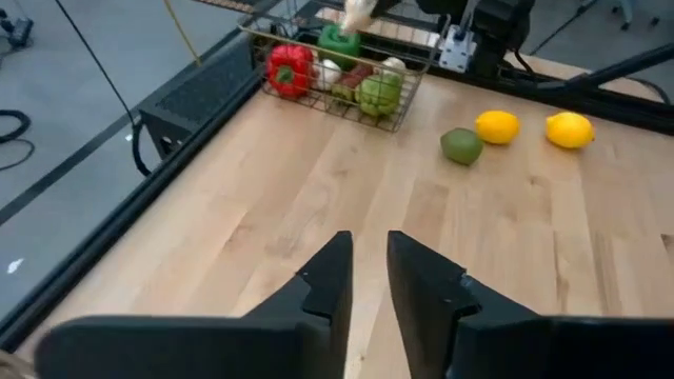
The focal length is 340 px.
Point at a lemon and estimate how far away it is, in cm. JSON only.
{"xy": [497, 122], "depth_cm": 52.4}
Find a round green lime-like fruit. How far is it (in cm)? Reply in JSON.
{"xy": [459, 141], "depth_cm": 49.2}
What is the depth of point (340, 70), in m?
0.564
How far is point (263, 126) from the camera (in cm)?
53.3
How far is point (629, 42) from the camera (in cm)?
294.6
